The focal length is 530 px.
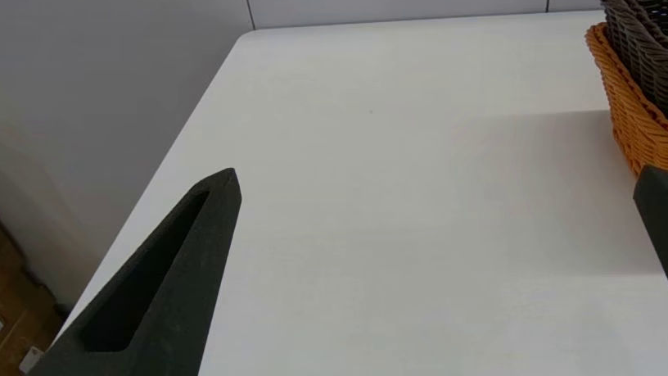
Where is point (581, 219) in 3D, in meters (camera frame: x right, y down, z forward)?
(0.189, 0.024, 0.380)

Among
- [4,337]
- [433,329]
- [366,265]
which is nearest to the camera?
[433,329]

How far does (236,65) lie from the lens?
0.67 meters

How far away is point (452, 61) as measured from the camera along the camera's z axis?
603 mm

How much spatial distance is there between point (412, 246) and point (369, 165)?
4.26 inches

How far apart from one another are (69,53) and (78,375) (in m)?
0.87

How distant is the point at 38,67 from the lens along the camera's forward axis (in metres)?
0.86

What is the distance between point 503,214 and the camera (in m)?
0.40

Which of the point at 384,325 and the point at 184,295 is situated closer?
the point at 184,295

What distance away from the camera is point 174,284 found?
89 mm

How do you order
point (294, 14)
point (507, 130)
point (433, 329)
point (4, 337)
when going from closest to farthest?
1. point (433, 329)
2. point (507, 130)
3. point (294, 14)
4. point (4, 337)

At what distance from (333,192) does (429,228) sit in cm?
9.3

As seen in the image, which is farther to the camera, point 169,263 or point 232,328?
point 232,328

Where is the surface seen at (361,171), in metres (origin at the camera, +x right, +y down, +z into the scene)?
(0.026, -0.014, 0.467)

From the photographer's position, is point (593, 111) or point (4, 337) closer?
point (593, 111)

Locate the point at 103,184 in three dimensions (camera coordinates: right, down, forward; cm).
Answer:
(-41.1, -0.5, 101.9)

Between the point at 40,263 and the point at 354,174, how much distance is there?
3.332 feet

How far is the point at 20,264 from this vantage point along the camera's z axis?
1.27m

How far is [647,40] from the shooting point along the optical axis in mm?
321

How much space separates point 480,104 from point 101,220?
32.71 inches

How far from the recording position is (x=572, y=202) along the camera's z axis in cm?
39.6

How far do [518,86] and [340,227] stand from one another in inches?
10.50

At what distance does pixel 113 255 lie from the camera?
42.6 centimetres
